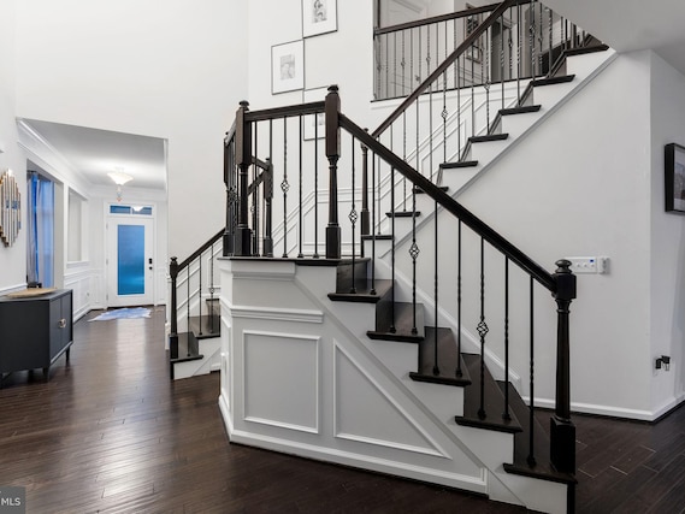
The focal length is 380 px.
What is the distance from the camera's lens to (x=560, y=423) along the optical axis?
1857mm

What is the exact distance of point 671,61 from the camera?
2.92 meters

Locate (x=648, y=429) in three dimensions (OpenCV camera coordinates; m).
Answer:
(2.11, 1.19, 2.71)

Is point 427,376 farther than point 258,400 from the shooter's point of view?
No

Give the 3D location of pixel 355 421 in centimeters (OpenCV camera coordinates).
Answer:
(7, 95, 219)

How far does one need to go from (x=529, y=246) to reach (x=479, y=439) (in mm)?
1673

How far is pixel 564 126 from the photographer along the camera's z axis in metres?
2.94

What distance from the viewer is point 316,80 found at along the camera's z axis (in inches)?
185

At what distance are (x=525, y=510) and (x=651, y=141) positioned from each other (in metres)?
2.59

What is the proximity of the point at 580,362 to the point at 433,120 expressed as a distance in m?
2.73

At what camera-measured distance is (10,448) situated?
91.8 inches

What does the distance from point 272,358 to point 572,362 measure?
2292mm

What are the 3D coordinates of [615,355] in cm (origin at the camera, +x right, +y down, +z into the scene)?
(200, 72, 286)

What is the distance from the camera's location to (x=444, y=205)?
202cm

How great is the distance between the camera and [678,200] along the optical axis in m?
2.97

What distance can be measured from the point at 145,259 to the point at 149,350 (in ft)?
15.9

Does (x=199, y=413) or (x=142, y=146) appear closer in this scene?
(x=199, y=413)

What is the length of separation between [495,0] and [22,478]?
828cm

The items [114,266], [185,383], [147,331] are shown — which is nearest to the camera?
[185,383]

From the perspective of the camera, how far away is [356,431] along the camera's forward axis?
2.19 m

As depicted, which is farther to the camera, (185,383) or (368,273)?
(185,383)

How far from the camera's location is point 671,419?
287 centimetres

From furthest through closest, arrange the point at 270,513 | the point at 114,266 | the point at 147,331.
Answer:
the point at 114,266 → the point at 147,331 → the point at 270,513
